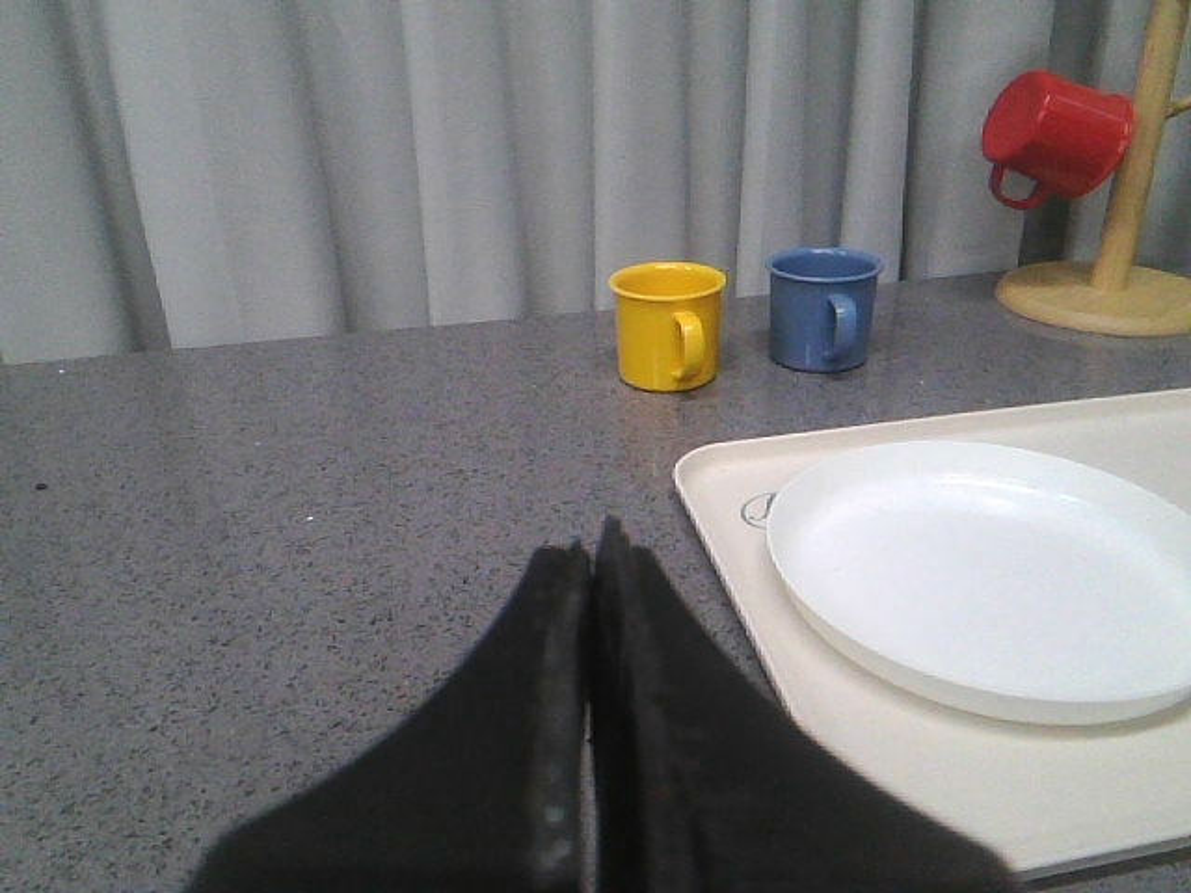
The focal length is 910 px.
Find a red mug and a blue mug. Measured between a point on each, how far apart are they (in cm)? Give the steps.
Red mug: at (1056, 131), depth ≈ 61.5 cm
Blue mug: at (821, 287), depth ≈ 58.1 cm
Gap in the image plane ≈ 19.6 cm
Depth gap = 61.5 - 58.1 = 3.4 cm
Distance = √(gap in the image plane² + depth gap²) = √(19.6² + 3.4²) = 19.9 cm
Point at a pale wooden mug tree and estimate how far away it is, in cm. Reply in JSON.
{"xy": [1110, 296], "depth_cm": 68.7}
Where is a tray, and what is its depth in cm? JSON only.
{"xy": [1065, 799], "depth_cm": 28.9}
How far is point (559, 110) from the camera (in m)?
0.70
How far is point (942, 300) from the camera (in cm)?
73.5
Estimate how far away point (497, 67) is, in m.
0.67
